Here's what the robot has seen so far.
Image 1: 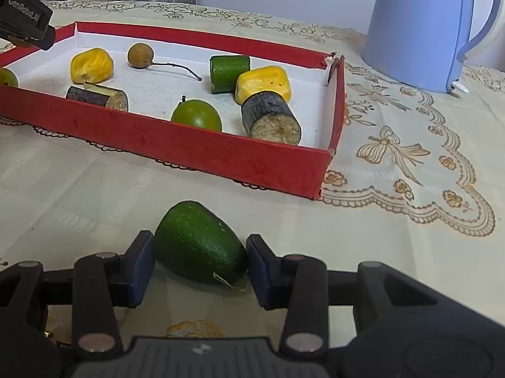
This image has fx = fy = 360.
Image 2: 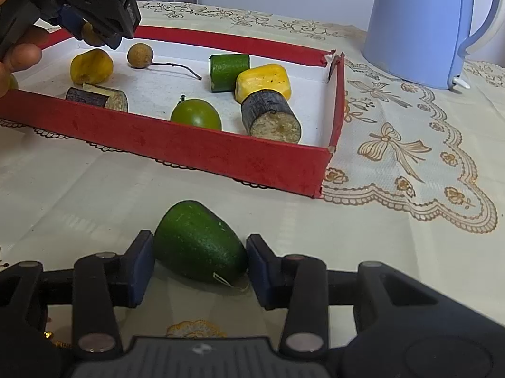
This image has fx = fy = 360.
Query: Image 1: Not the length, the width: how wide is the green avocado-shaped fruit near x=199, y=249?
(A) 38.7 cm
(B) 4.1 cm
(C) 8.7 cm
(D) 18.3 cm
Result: (B)
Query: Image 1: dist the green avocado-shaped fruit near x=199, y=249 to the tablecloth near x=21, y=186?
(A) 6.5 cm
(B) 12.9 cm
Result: (B)
